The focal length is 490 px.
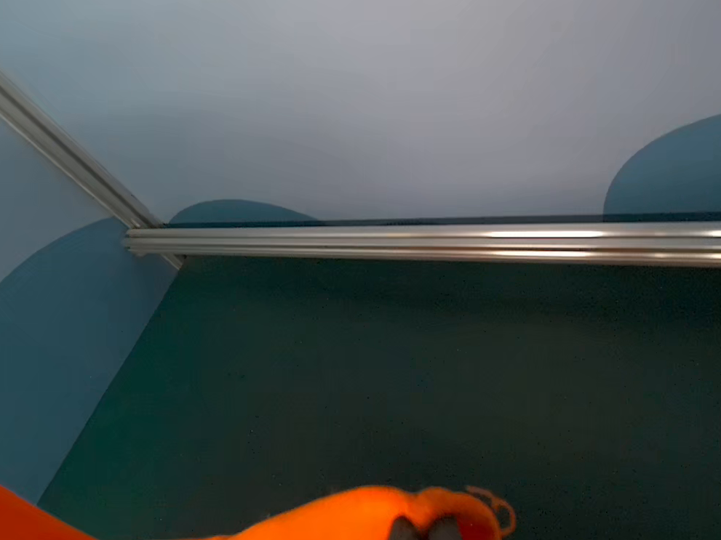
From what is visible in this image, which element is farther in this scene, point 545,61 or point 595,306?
point 595,306

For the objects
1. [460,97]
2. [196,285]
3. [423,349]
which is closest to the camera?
[460,97]

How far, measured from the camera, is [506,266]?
62.5 cm

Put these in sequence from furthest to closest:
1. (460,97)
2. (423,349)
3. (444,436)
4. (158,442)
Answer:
(158,442), (423,349), (444,436), (460,97)

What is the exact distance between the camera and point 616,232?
1.579 ft

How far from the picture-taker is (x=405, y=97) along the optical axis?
0.488 m

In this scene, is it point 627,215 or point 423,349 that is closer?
point 627,215

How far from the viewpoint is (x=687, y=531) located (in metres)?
0.388

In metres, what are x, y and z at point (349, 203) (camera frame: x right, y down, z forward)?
(-0.011, -0.085, 0.672)

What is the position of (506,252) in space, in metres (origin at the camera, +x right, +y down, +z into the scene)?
(0.171, -0.020, 0.551)

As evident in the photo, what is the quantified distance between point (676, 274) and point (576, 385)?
166mm

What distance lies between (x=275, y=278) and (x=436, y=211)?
0.322 m

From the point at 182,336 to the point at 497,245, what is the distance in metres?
0.548

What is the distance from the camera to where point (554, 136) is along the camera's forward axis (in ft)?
1.498

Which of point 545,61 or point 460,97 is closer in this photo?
point 545,61

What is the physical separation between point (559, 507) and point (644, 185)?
0.304m

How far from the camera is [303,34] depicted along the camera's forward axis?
18.72 inches

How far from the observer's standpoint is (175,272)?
97.1 centimetres

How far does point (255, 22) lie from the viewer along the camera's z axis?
48.7 cm

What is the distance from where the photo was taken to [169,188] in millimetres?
813

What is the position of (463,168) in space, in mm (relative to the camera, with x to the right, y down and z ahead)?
(118, -107, 537)

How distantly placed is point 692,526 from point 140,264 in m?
0.886

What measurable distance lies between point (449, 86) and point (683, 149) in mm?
220
